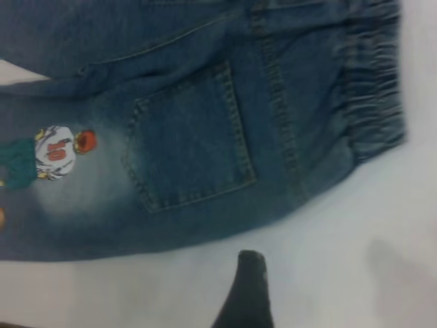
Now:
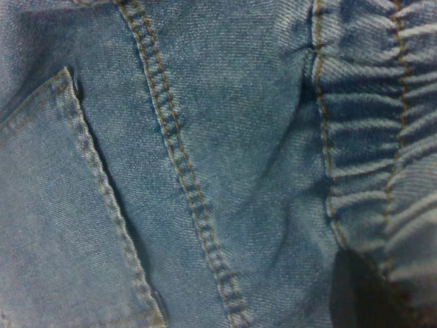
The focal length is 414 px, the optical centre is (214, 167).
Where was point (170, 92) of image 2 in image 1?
[278, 74]
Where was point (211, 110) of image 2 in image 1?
[296, 82]
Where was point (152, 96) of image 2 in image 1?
[268, 74]
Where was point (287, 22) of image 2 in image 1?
[338, 49]
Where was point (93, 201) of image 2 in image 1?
[219, 126]
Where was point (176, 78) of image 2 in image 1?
[282, 69]
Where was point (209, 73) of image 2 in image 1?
[298, 66]
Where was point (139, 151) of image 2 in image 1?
[258, 98]
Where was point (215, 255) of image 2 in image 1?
[286, 150]
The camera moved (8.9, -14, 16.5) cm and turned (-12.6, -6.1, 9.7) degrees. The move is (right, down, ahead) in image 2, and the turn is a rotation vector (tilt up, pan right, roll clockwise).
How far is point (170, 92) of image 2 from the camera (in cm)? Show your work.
Same point in image 1: (278, 74)
Lens distortion: small
Without the rotation = (278, 74) rotated by (12.6, 6.1, -9.7) degrees = (305, -46)
Shift in y = -46 - 92 = -138 px
Pixels from centre = -46 - 167 = -213 px
Depth = (focal length * move down - pixels from centre * move ahead) / shift = (414 * (-14) - (-213) * 16.5) / (-138) = (-5796 - (-3514.5)) / (-138) = -2281.5 / (-138) = 16.5 cm
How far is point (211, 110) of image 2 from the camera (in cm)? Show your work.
Same point in image 1: (296, 82)
Lens distortion: small
Without the rotation = (296, 82) rotated by (12.6, 6.1, -9.7) degrees = (326, -41)
Shift in y = -41 - 110 = -151 px
Pixels from centre = -41 - 167 = -208 px
Depth = (focal length * move down - pixels from centre * move ahead) / shift = (414 * (-14) - (-208) * 16.5) / (-151) = (-5796 - (-3432)) / (-151) = -2364 / (-151) = 15.7 cm
